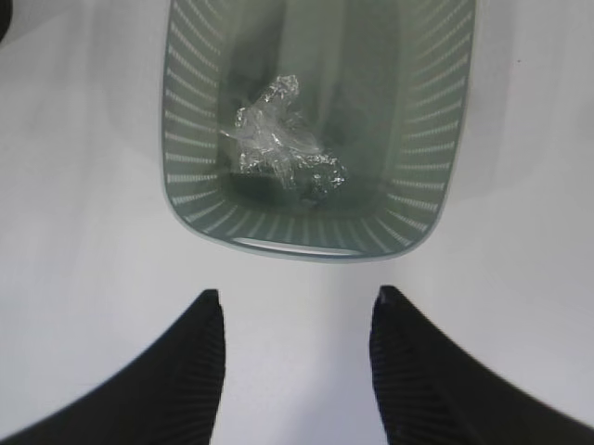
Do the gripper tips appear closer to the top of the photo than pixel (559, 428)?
Yes.
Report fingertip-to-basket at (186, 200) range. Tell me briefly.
Distance from the fingertips to the basket at (186, 200): 0.147 m.
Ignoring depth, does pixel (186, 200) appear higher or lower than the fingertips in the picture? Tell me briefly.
Pixel (186, 200) is higher in the picture.
